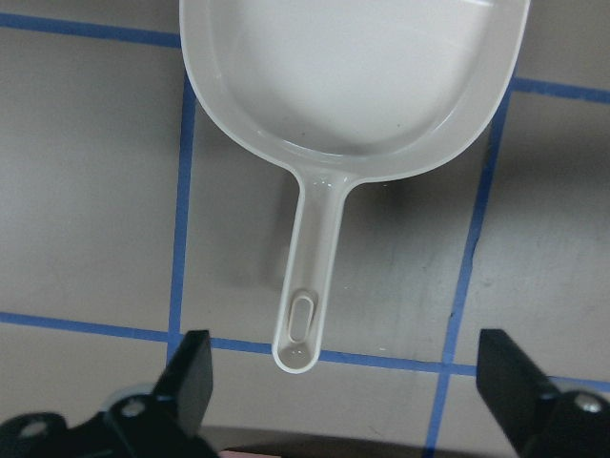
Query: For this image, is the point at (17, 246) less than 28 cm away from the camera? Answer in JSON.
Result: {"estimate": false}
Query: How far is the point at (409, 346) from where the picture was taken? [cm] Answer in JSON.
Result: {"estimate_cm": 38.7}
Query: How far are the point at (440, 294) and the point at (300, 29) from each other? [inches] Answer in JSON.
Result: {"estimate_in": 9.4}
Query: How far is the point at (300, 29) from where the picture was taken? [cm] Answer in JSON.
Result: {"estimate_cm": 32.7}
